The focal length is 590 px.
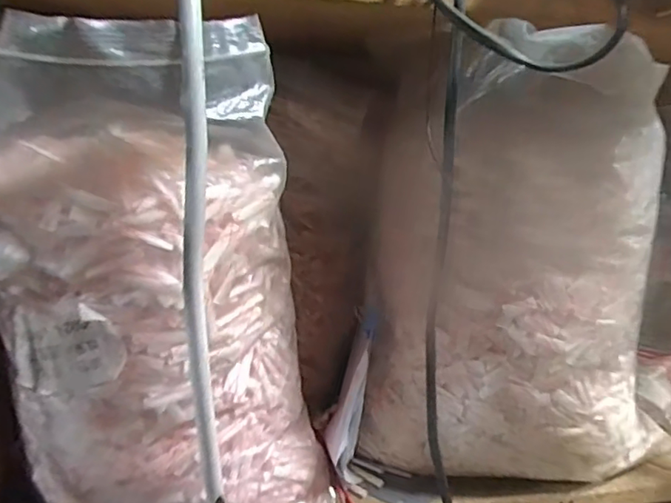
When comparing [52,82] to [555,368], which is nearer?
[52,82]

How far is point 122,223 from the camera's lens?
0.901ft

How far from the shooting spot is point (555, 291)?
30.4 cm

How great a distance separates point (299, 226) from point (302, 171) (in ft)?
0.124

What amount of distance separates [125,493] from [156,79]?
208 mm

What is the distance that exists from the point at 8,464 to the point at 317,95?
287 mm

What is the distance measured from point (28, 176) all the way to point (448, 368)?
229 mm

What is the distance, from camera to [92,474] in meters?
0.310

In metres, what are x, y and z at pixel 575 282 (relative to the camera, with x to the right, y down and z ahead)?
(0.128, 0.016, 0.303)

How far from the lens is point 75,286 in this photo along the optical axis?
0.280m

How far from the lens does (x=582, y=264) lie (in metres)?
0.299

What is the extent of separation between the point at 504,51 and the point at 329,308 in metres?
0.218

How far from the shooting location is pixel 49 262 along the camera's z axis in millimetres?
278

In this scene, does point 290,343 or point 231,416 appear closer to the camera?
point 231,416

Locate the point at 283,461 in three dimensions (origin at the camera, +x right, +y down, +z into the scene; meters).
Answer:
(-0.029, 0.120, 0.336)

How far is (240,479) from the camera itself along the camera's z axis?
0.318 m

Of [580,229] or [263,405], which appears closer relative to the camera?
[580,229]

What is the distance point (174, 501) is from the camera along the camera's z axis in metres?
0.311

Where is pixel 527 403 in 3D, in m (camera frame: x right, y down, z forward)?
(0.108, 0.086, 0.320)

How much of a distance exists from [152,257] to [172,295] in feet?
0.066

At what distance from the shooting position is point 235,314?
30.5cm

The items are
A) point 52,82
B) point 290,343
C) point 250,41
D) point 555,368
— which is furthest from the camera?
point 290,343

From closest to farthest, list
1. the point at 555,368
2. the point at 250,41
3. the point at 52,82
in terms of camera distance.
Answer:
the point at 52,82 → the point at 250,41 → the point at 555,368
